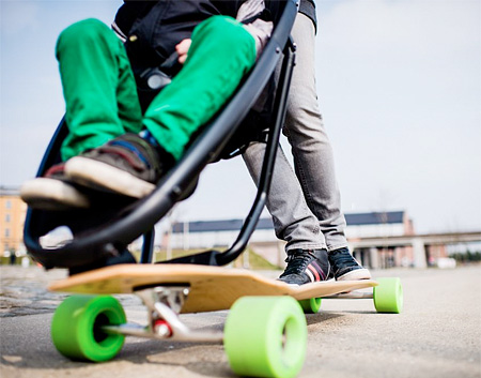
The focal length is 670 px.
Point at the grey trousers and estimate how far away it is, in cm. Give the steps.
Pixel: (313, 163)
Opposite edges: (298, 15), (305, 248)
Size in pixels = √((305 - 298)² + (248 - 15)²) = 233 px
Real size ≈ 65.8 cm
Depth = focal length · real size / size in pixels = 670 · 65.8 / 233 = 189.2 cm
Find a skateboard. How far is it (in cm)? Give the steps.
Pixel: (203, 290)
Opposite edges: (56, 313), (399, 310)
Size in pixels = √((399 - 56)² + (313 - 310)²) = 343 px
Real size ≈ 62.5 cm
Depth = focal length · real size / size in pixels = 670 · 62.5 / 343 = 122.1 cm
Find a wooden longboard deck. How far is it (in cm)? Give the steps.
Pixel: (200, 284)
Opposite edges: (52, 284), (376, 284)
Size in pixels = 376 - 52 = 324 px
Real size ≈ 59.1 cm
Depth = focal length · real size / size in pixels = 670 · 59.1 / 324 = 122.2 cm
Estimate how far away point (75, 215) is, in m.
1.218
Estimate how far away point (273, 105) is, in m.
1.512
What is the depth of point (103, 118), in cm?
126.3
